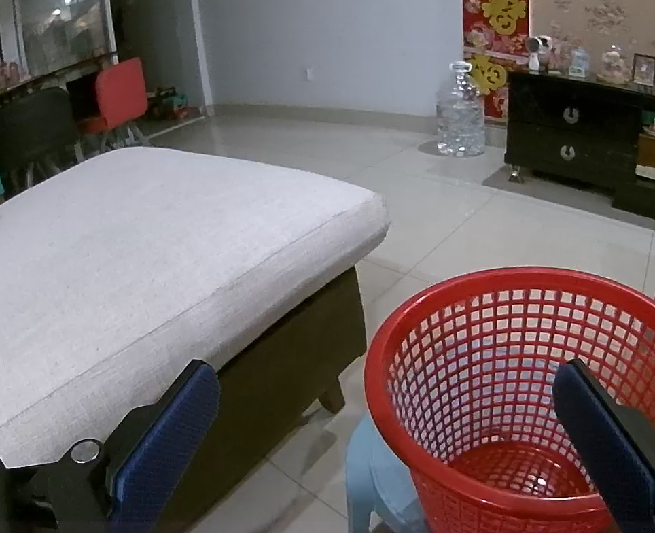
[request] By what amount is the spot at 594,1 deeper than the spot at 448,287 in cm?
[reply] 94.0
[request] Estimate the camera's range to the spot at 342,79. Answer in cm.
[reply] 241.0
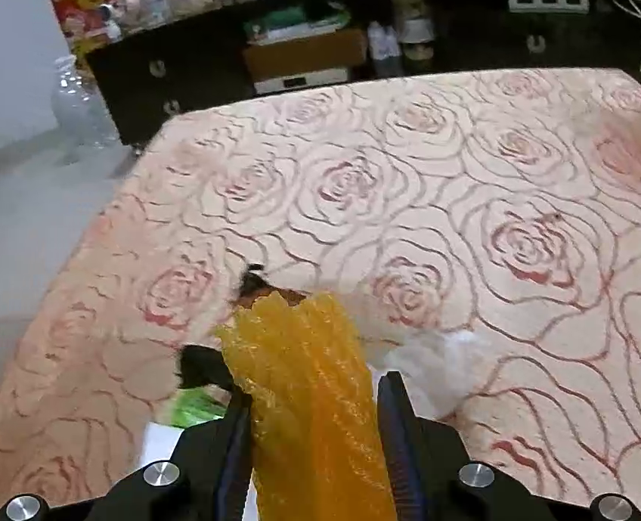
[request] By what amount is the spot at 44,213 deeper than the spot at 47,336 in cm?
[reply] 113.7
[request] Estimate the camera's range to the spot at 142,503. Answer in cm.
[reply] 6.6
